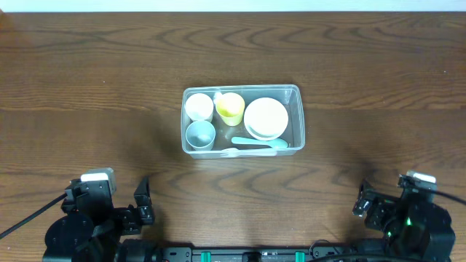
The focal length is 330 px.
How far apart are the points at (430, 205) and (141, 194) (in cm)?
44.3
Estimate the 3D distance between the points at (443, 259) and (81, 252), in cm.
48.6
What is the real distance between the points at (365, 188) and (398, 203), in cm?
6.0
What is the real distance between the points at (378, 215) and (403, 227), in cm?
9.3
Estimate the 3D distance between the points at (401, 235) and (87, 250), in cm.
45.1
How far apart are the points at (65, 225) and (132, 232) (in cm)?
14.7
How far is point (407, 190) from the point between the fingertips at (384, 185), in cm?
4.6
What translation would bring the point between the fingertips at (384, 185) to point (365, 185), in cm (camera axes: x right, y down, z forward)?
-6.0, -1.0, -5.5
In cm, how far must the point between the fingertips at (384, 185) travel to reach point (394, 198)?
8.7
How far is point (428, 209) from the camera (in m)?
0.492
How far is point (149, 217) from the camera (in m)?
0.551
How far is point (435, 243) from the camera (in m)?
0.455
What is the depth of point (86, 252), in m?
0.400
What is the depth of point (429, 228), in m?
0.461
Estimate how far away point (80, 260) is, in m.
0.396
